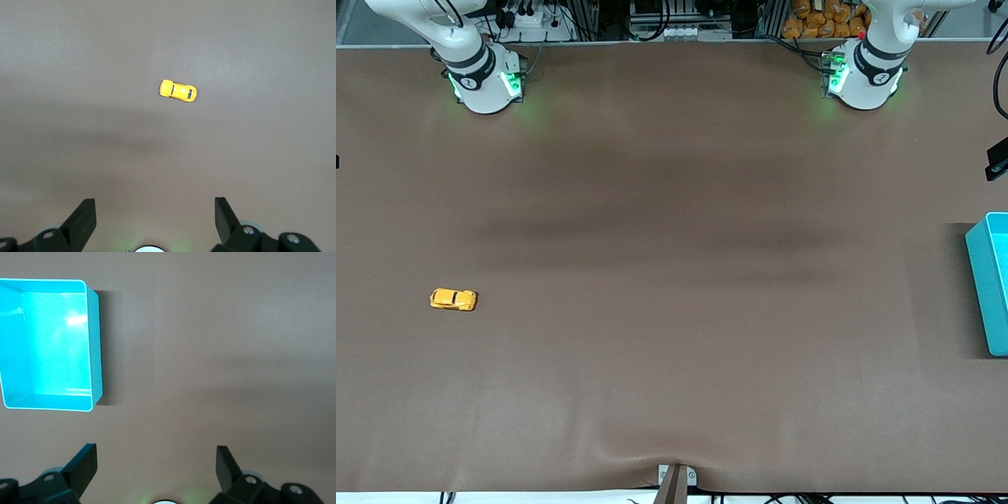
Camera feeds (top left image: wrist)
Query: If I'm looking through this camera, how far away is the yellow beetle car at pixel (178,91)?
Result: 0.551m
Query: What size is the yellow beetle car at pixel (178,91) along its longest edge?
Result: 0.105m
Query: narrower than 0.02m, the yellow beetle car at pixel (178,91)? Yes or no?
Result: no
